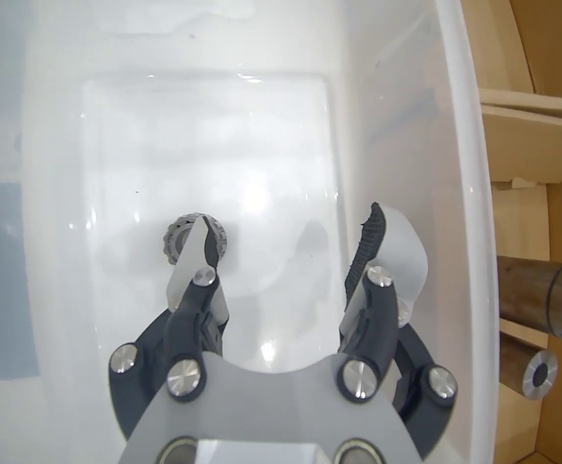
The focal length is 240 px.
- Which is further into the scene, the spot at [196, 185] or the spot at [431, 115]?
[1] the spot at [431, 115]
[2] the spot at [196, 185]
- 2
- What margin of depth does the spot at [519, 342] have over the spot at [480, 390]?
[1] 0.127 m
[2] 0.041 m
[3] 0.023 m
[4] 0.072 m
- 4
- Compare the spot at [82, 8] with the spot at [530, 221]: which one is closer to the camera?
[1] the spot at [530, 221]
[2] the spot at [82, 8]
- 2
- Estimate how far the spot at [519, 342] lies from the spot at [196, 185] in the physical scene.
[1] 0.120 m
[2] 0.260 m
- 2
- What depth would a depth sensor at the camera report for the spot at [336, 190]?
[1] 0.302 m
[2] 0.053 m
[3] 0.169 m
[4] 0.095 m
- 3
